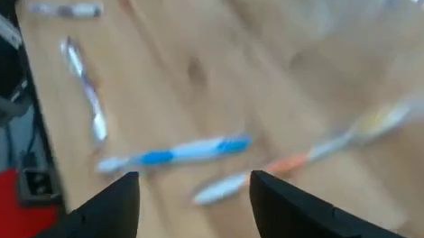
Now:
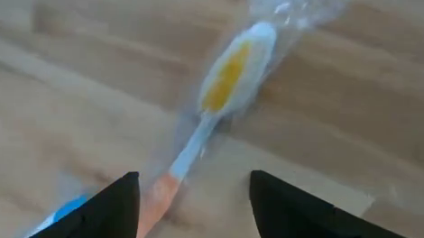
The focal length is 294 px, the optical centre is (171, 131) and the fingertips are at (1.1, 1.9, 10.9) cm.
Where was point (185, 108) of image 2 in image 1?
[334, 127]
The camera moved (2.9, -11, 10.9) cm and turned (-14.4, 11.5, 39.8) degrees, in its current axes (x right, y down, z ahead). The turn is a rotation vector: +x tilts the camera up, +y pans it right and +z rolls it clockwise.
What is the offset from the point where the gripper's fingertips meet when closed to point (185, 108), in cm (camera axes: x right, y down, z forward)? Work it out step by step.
Match in image 1: (334, 127)
Lens distortion: small
Corrected for the turn = (334, 127) rotated by (14.4, -11.5, -39.8) degrees = (213, -26)
Shift in y = -26 − 108 = -134 px
Pixels from centre = -26 − 131 = -157 px
Depth = (focal length × move down − pixels from centre × move ahead) ÷ shift = (294 × (-11) − (-157) × 10.9) ÷ (-134) = (-3234 − (-1711.3)) ÷ (-134) = -1522.7 ÷ (-134) = 11.4 cm
Right of the camera = (x − centre x) × depth ÷ focal length = (185 − 171) × 11.4 ÷ 294 = 0.5 cm
Down from the camera = (y − centre y) × depth ÷ focal length = (108 − 131) × 11.4 ÷ 294 = -0.9 cm
Offset = (right, down, depth) − fingertips = (0.5, -0.9, 11.4) − (1.1, 1.9, 10.9) = (-0.6, -2.8, 0.5) cm
Between the fingers? no
